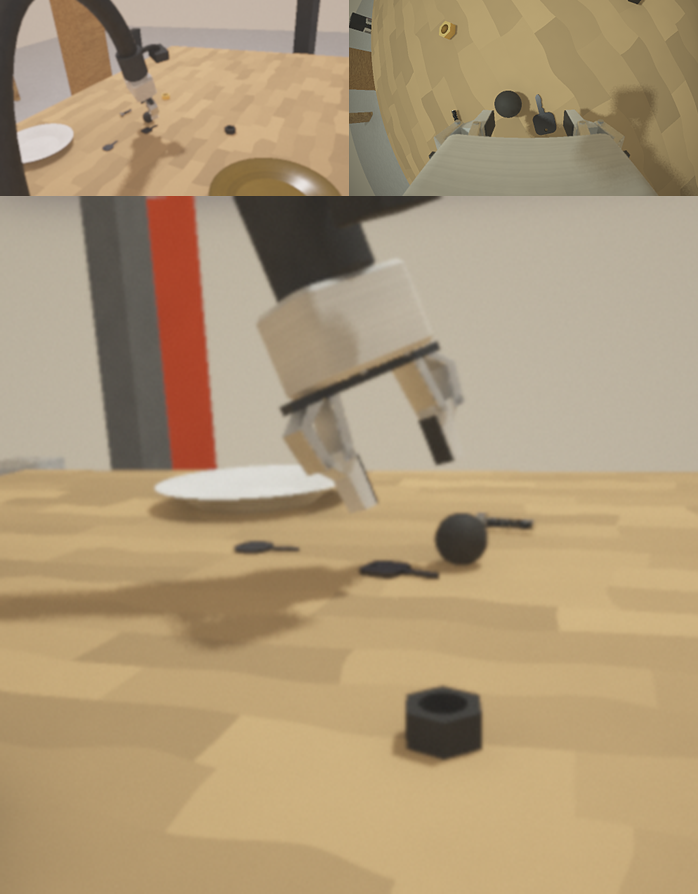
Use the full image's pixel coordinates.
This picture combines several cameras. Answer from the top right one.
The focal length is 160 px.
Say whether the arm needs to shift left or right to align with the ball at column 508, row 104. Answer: left
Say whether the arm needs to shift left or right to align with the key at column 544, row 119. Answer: right
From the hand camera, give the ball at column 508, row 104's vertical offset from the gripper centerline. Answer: 2 mm up
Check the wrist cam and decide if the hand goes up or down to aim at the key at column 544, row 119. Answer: down
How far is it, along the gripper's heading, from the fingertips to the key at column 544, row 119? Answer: 44 mm
